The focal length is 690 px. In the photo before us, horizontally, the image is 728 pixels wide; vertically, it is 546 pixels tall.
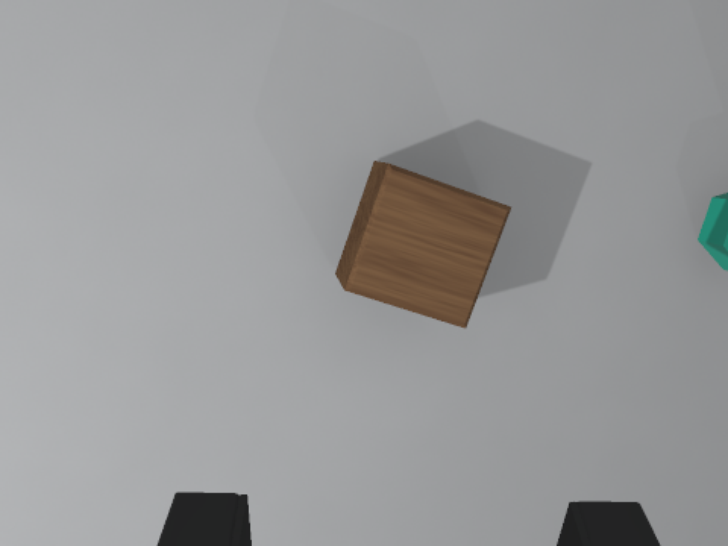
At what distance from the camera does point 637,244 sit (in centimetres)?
23.2

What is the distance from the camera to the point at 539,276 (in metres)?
0.229

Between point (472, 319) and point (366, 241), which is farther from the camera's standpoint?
point (472, 319)

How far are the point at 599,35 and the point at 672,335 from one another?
4.10 inches

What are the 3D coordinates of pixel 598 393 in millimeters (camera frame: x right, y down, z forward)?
(81, 42, 240)

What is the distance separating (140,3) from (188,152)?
0.043 m

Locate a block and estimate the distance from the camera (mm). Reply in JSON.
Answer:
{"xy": [420, 244], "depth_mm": 193}

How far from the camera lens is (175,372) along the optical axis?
8.55 inches

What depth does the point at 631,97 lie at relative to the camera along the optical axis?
0.222 metres

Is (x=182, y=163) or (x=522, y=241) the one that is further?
(x=522, y=241)

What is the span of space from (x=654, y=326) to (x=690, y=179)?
51mm

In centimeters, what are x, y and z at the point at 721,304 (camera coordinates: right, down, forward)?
(12.4, 1.1, 24.1)

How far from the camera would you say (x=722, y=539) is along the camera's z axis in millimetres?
259

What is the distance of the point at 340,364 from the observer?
0.225 m

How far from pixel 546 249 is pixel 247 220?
3.84 inches

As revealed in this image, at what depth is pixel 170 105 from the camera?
0.202 m

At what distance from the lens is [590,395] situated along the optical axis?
24.0 cm
